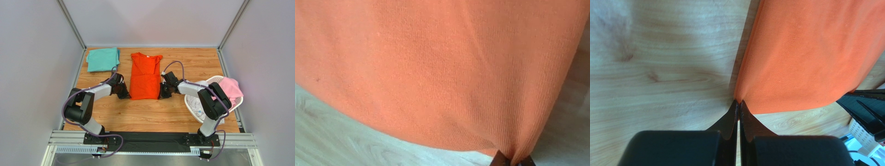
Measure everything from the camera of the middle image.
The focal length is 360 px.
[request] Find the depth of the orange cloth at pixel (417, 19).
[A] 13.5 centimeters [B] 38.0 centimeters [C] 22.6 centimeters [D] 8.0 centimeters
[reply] [A] 13.5 centimeters
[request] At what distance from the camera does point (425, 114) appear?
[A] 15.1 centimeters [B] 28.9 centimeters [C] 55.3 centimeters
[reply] [A] 15.1 centimeters
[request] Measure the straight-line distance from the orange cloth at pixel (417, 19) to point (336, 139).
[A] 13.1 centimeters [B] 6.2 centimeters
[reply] [A] 13.1 centimeters
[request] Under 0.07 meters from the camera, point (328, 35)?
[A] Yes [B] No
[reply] [B] No
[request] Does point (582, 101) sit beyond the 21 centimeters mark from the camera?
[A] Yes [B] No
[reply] [B] No
